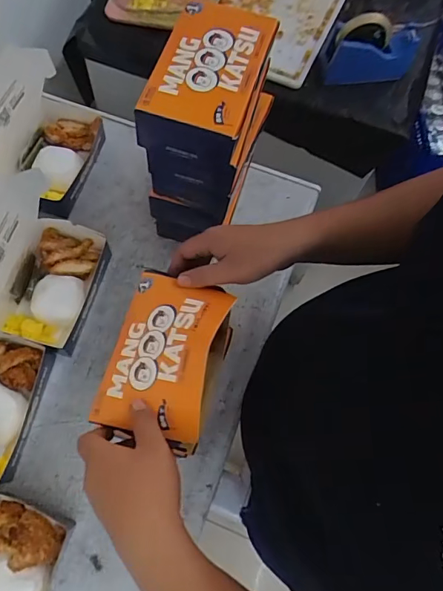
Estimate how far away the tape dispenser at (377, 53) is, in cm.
81.9
